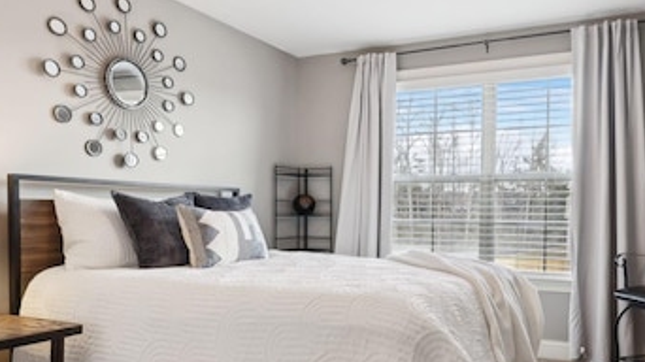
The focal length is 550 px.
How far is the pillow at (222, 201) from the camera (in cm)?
332.6
